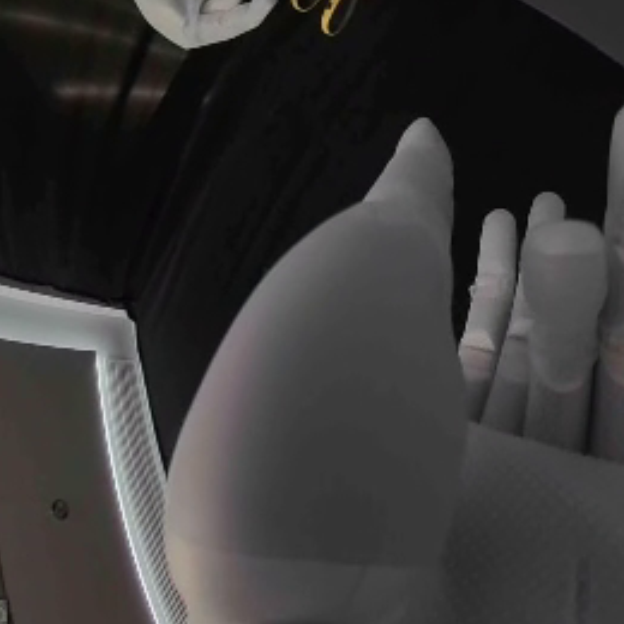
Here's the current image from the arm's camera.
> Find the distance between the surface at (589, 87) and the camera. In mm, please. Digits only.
235
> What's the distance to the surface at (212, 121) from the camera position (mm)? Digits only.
1053
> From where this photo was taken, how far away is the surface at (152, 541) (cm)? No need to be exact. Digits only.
111
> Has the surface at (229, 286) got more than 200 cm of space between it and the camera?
no
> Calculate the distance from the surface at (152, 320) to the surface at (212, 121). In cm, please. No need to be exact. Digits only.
77
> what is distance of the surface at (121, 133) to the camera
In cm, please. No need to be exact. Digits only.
113
